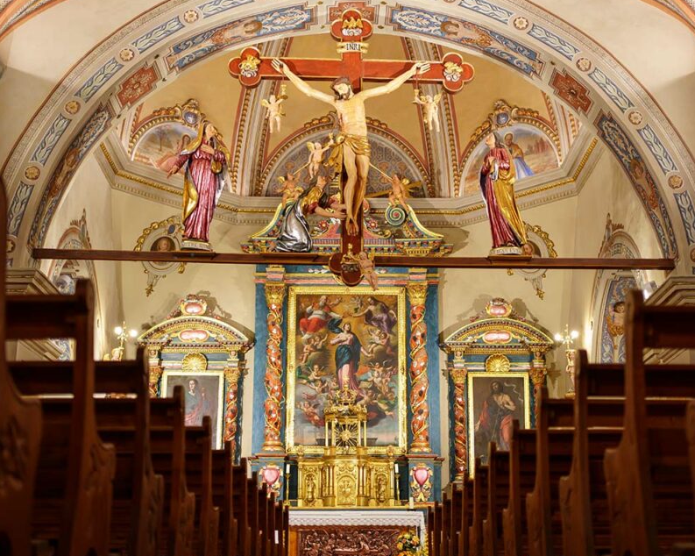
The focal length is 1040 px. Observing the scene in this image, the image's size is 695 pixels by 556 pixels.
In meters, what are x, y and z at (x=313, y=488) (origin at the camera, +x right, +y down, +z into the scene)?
(-0.51, 3.17, 15.60)

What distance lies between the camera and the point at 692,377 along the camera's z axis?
3868 millimetres

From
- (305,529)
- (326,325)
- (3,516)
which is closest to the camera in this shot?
(3,516)

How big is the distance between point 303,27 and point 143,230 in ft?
18.7

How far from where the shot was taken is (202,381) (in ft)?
54.1

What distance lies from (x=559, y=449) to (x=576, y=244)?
11552 millimetres

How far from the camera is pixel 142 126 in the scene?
56.0 feet

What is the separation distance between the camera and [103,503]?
3.66 m

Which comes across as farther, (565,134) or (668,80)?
(565,134)

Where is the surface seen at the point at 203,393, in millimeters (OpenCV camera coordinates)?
(-2274, 1824, 16443)

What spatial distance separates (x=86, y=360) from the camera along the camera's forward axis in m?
3.36

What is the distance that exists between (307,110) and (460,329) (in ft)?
16.4

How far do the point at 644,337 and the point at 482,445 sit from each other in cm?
1323

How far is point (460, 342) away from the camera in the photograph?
16.6 m

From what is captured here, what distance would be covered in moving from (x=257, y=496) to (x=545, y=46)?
20.0 ft

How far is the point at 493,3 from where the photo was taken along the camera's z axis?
38.3ft

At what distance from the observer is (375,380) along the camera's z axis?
1664 centimetres

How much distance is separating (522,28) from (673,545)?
9302 millimetres

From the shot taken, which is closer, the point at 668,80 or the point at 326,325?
the point at 668,80

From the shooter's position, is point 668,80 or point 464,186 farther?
point 464,186

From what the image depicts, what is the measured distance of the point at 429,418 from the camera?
16366mm

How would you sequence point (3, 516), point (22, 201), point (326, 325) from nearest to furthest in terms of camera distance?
point (3, 516)
point (22, 201)
point (326, 325)

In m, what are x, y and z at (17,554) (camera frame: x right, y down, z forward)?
(-0.90, 0.76, 2.83)
